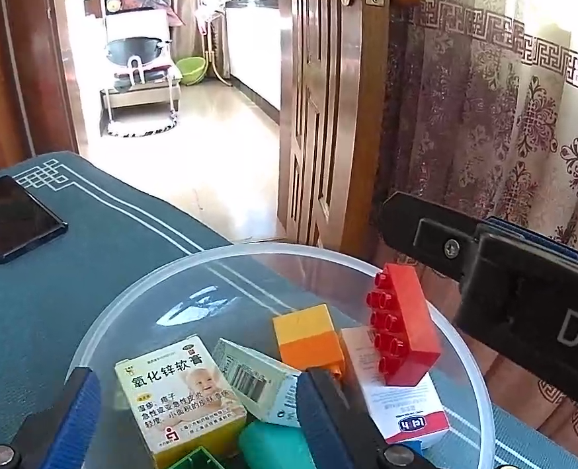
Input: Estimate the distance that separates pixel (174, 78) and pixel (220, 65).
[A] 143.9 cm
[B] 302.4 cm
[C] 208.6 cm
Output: [A]
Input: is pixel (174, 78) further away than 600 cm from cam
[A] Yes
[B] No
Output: [B]
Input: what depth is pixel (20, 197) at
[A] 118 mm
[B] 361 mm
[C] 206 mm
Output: [B]
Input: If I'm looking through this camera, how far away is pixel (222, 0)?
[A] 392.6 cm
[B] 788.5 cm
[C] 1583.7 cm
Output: [A]
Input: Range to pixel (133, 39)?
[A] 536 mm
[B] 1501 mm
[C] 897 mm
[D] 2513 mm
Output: [D]
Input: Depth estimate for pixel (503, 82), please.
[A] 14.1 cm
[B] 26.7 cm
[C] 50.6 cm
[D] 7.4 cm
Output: [C]
